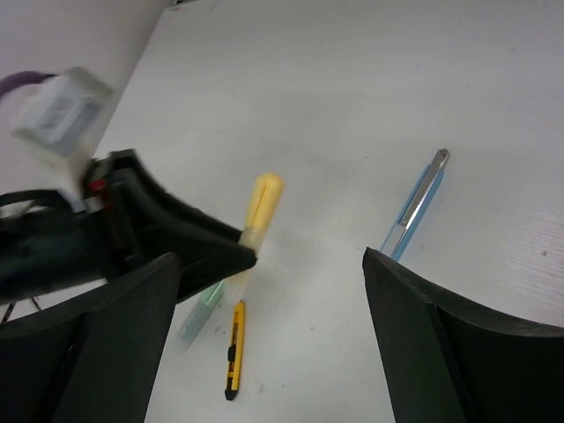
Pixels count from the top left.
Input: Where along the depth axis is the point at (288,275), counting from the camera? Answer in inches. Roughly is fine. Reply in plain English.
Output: 15 inches from the camera.
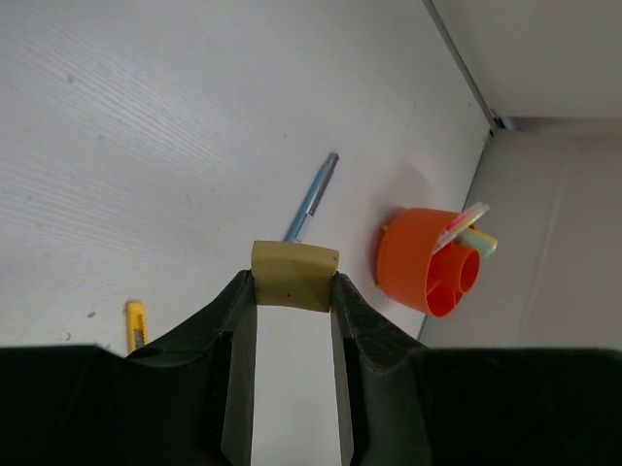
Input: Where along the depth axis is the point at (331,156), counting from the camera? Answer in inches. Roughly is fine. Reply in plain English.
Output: 17 inches from the camera.
